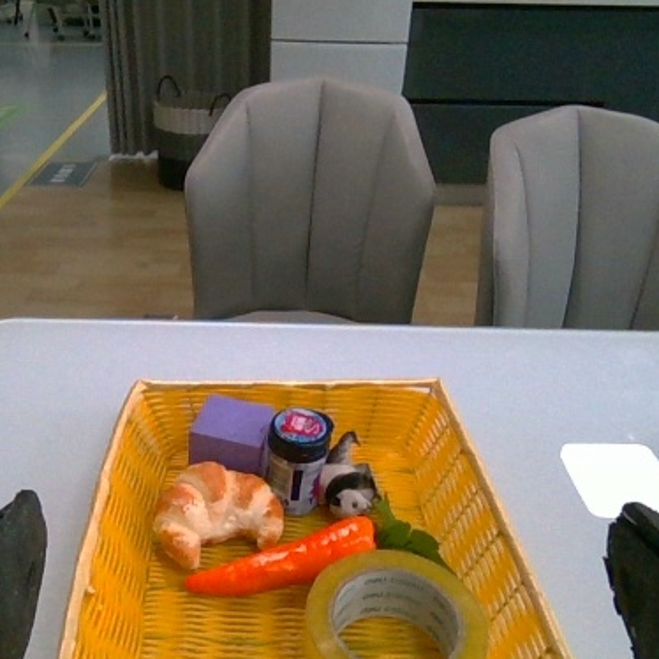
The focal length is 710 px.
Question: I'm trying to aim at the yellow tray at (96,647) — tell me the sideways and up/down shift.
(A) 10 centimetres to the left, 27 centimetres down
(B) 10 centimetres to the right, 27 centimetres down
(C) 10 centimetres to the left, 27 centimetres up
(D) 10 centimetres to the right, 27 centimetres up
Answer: (A) 10 centimetres to the left, 27 centimetres down

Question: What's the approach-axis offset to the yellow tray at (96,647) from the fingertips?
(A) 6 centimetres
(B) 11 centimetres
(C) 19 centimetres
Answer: (C) 19 centimetres

